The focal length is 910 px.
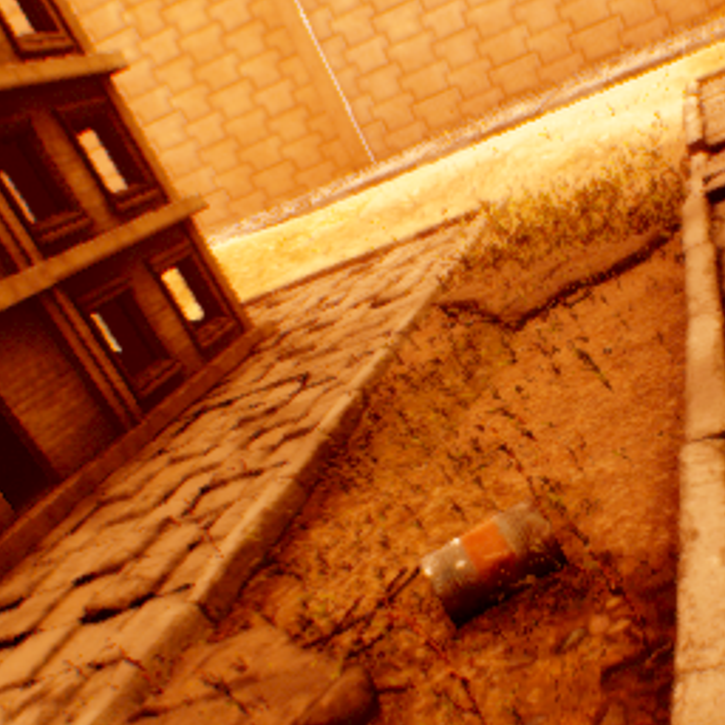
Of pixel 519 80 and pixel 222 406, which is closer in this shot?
pixel 222 406

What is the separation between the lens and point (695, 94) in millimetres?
23347

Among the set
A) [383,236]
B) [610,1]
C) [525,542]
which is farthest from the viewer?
[610,1]

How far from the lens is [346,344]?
17.6 m

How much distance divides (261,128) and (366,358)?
32842 mm

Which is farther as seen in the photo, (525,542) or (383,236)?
(383,236)

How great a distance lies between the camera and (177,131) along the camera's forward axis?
158 ft

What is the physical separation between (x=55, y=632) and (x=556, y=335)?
22.1 ft

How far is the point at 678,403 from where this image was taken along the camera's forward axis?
7752 millimetres

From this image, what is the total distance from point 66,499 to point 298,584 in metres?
7.37

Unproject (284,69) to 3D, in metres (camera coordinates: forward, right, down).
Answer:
(45.08, -3.01, -13.49)

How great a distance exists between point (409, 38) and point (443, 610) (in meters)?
39.6

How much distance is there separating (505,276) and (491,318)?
89.9 inches

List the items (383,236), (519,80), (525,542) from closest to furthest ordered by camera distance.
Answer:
(525,542) → (383,236) → (519,80)

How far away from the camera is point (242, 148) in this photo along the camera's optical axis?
155 ft

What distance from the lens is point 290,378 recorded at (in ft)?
55.8

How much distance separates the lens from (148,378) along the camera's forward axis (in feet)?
60.6

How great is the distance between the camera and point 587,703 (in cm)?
459

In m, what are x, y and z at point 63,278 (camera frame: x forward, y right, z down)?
(17.12, -4.76, -1.34)

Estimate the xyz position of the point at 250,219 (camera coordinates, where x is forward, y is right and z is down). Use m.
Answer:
(46.11, -4.70, -6.66)

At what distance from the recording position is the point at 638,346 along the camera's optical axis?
1002 centimetres

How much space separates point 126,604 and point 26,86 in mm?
11034
